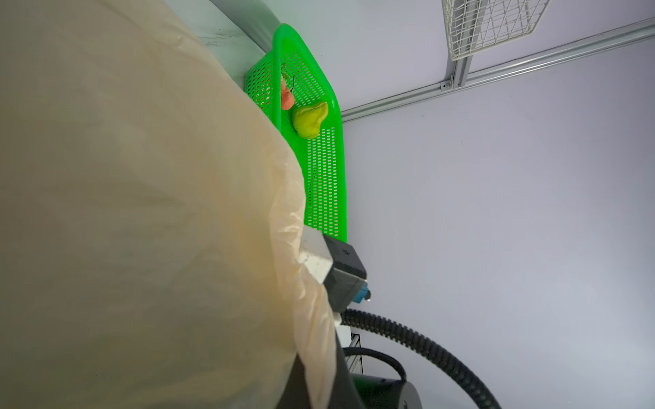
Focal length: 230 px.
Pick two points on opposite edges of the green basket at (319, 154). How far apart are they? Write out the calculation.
Physical span ~ 32.7 cm
Edge pixels: (271, 51), (346, 218)
Span in the image = sqrt((346 - 271)**2 + (218 - 51)**2) = 183 px
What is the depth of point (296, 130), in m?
0.526
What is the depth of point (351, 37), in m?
0.487
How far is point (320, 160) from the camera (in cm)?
55.2
